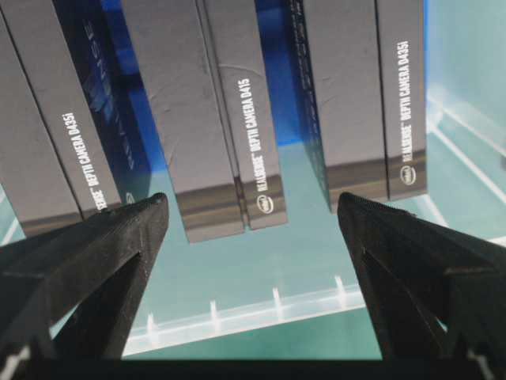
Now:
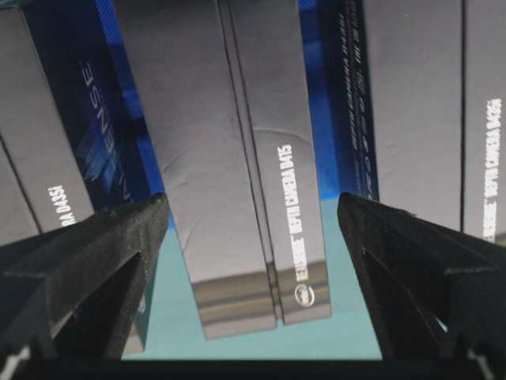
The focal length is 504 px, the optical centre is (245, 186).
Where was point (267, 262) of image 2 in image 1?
[235, 176]
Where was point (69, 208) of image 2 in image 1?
[78, 131]
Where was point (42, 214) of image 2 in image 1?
[57, 136]
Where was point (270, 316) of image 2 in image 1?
[239, 222]
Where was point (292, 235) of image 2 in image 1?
[253, 153]
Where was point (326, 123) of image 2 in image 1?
[287, 76]
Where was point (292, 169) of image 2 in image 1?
[251, 98]
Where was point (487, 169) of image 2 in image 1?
[401, 97]
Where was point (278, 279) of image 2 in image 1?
[244, 191]
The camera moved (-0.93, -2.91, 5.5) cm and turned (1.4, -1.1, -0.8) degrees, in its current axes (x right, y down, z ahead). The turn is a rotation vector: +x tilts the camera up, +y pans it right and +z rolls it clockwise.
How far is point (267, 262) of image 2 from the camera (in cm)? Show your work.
Match in image 1: (235, 176)
Lens distortion: small
With the camera's turn undone = (235, 176) rotated by (-1.4, 1.1, 0.8) degrees = (245, 188)
Disparity in y = 188 - 262 = -74 px
Pixels from centre = 188 - 186 = 2 px
Depth = (focal length * move down - pixels from centre * move ahead) / disparity = (504 * (-2.91) - 2 * 5.5) / (-74) = (-1466.64 - 11) / (-74) = -1477.64 / (-74) = 20.0 cm
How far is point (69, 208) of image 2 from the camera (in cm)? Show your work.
Match in image 1: (78, 131)
Lens distortion: small
With the camera's turn undone = (78, 131) rotated by (-1.4, 1.1, 0.8) degrees = (90, 141)
Disparity in y = 141 - 208 = -67 px
Pixels from centre = 141 - 186 = -45 px
Depth = (focal length * move down - pixels from centre * move ahead) / disparity = (504 * (-2.91) - (-45) * 5.5) / (-67) = (-1466.64 - (-247.5)) / (-67) = -1219.14 / (-67) = 18.2 cm
